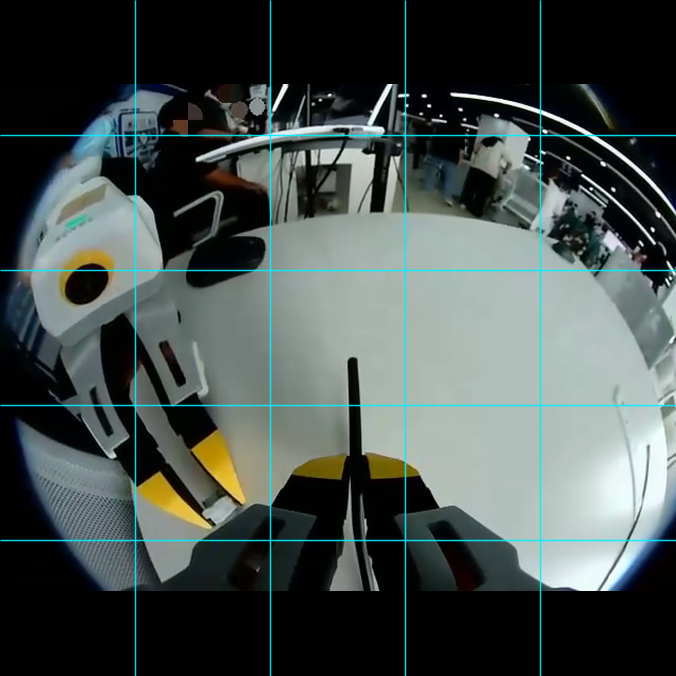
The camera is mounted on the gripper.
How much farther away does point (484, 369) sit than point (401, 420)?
~2.5 cm.
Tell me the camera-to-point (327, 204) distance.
~172.6 cm.
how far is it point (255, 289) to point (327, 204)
~196.8 cm.
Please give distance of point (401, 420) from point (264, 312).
~14.3 cm.
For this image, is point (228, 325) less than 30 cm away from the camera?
Yes.
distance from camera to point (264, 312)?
~18.7 cm.
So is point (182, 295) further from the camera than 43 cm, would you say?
No.
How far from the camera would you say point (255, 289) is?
~20.4 cm.
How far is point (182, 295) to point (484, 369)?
~31.7 cm.
